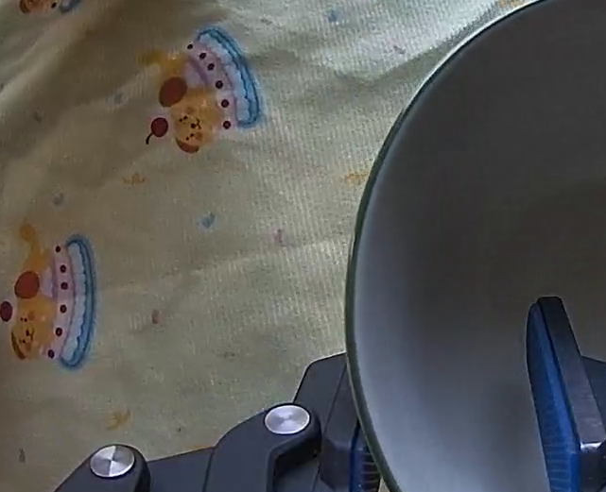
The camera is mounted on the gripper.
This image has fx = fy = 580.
camera to pixel column 381, row 294 longer than camera to pixel column 41, row 219?
Nope

camera to pixel column 320, row 355 longer than camera to pixel column 99, row 24?
Nope

Estimate how far from the lens pixel column 249, row 346 is. Answer in cm.
About 15.2cm

Let me check the distance from pixel column 303, row 288 to pixel column 381, row 294. Answer in cm.
About 6.5cm

Pixel column 249, row 346 from pixel column 95, row 111, distance, in cm?
About 8.3cm

Roughly how far is pixel column 99, row 24 from pixel column 41, row 219 in the actual scene, in cm?
About 6.5cm

